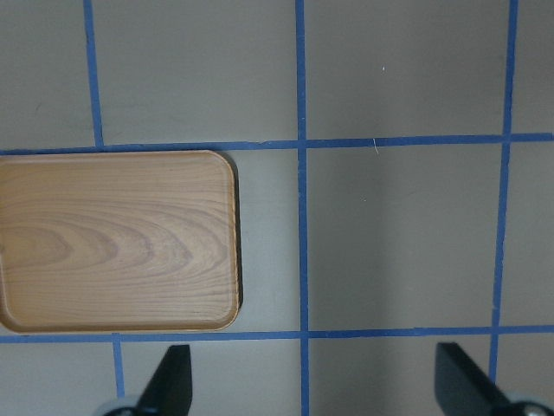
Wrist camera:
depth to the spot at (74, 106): 477 millimeters
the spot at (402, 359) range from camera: 516 millimeters
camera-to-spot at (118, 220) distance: 495 millimeters
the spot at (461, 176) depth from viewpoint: 482 millimeters
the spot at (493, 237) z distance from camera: 492 millimeters
